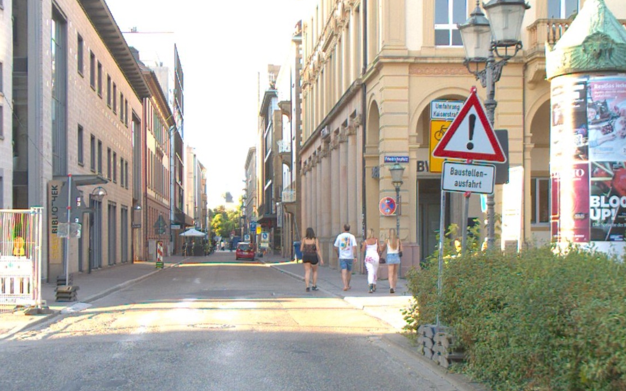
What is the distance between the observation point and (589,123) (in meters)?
15.0

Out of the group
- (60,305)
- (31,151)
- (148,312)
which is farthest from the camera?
(31,151)

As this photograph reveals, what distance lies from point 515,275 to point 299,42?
62.7 meters

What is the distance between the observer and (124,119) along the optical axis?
5719 cm

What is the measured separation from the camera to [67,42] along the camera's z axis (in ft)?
117

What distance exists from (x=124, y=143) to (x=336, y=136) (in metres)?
16.0

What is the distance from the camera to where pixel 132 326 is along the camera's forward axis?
15.2m

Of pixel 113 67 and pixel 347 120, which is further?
pixel 113 67

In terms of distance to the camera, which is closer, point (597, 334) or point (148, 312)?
point (597, 334)

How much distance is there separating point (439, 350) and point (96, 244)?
1346 inches

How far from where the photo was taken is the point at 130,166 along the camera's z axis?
59.1 m

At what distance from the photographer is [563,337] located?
6.93 metres

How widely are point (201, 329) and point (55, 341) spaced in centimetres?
229

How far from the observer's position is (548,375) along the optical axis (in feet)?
24.3

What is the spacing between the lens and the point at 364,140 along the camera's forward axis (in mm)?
35812

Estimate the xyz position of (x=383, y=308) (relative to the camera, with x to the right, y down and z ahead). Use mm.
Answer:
(1414, 2154, 18664)

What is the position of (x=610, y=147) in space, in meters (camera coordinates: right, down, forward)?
(4.61, -0.70, 14.89)

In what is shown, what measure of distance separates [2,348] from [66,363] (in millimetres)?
2274

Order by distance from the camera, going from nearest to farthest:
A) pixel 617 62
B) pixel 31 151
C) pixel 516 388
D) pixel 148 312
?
pixel 516 388 → pixel 617 62 → pixel 148 312 → pixel 31 151

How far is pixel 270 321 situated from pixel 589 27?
7.01 metres

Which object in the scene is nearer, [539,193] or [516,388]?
[516,388]

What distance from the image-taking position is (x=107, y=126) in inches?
1866

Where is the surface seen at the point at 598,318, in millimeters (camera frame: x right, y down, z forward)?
(1907, 791, 6360)
